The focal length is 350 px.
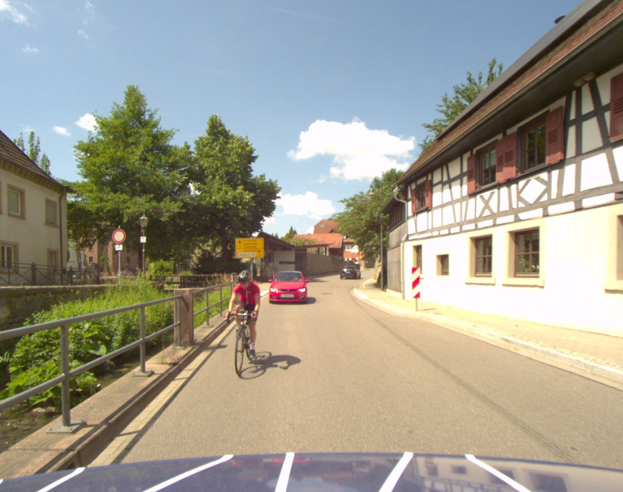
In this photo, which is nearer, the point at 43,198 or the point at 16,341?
the point at 16,341

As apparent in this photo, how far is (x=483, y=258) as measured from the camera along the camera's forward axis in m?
11.1

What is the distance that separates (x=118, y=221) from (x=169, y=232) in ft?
26.9

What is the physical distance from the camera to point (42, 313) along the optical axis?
27.5 ft

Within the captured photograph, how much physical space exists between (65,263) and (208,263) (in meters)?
12.2

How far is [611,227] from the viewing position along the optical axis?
6864 mm

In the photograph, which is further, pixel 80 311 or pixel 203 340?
pixel 80 311

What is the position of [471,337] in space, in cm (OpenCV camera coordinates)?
(366, 214, 816)

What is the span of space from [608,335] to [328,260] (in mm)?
42801

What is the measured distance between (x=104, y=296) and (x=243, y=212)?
1658cm

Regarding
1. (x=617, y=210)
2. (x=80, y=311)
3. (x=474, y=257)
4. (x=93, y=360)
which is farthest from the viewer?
(x=474, y=257)

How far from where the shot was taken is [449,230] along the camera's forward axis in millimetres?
12676

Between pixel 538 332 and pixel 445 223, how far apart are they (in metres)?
5.60

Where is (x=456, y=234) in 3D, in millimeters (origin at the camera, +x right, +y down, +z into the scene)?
(4813, -328, 12119)

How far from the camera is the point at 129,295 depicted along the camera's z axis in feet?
40.2

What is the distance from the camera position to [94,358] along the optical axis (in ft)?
21.6

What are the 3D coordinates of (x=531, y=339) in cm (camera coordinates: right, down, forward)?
(448, 195, 733)

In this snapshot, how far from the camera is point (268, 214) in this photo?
32.4 metres

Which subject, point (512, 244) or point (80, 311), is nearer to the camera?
point (80, 311)

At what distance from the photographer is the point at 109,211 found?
69.7ft

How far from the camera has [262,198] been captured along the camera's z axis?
103ft

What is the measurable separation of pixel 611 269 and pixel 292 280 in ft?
40.1

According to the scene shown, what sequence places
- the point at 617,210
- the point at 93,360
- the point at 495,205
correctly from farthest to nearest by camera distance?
the point at 495,205, the point at 617,210, the point at 93,360
